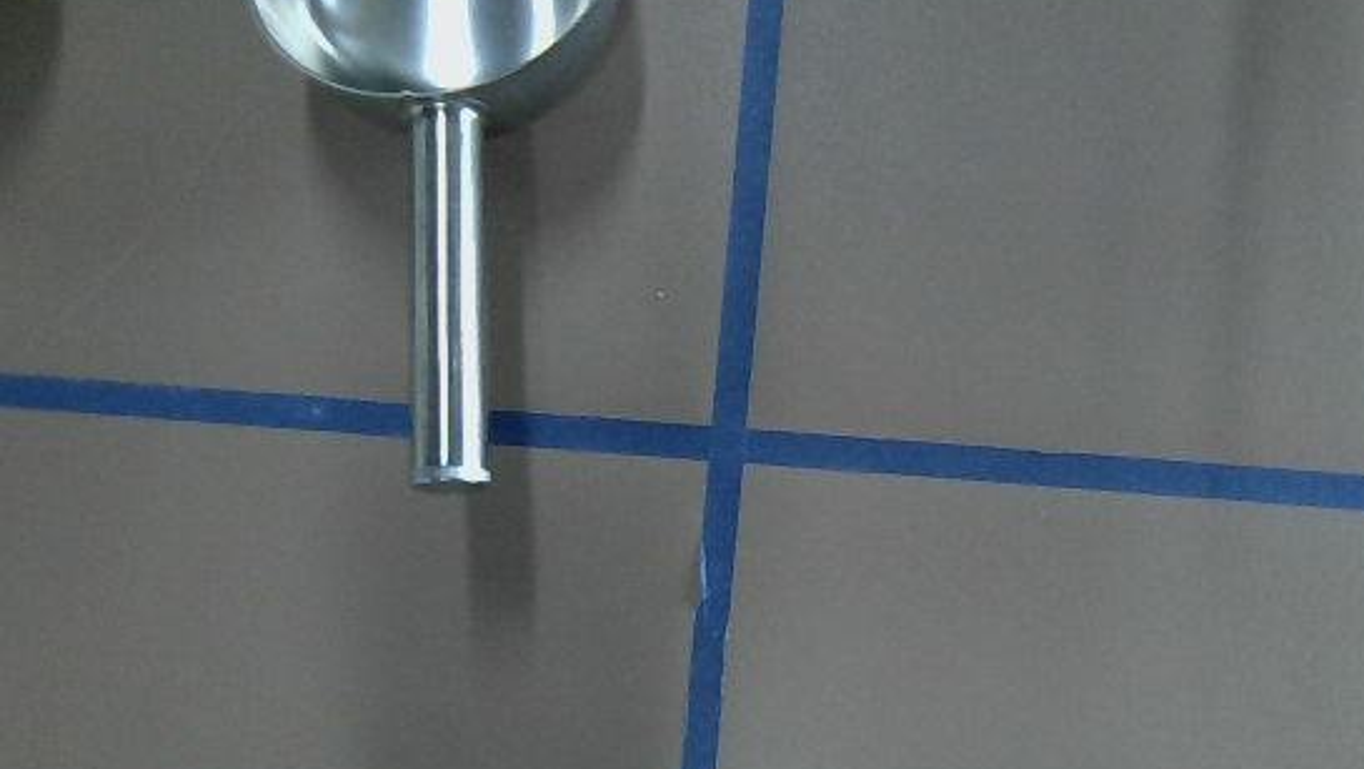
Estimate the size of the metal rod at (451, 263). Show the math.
True span ~ 9.6 cm
Opposite edges: (451, 103), (451, 484)
Span in pixels = 484 - 103 = 381 px
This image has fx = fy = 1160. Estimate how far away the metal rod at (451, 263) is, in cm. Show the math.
Depth = focal length * true span / span in pixels = 1160 * 9.6 / 381 = 29.2 cm
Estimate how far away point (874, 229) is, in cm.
32.7
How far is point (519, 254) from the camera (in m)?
0.330
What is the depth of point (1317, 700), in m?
0.323
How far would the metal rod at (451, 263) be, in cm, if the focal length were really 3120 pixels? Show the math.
Depth = focal length * true span / span in pixels = 3120 * 9.6 / 381 = 78.6 cm
